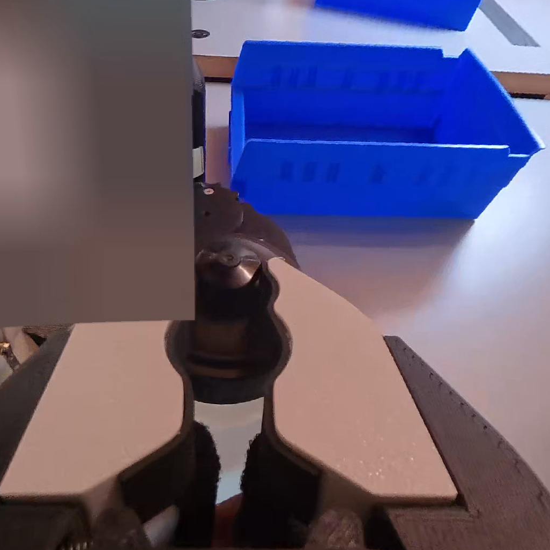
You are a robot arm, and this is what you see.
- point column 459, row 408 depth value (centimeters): 8.2
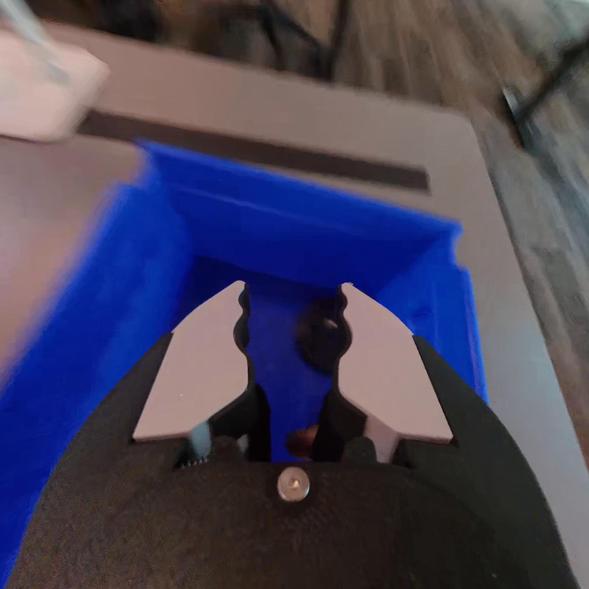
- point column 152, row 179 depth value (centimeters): 17.5
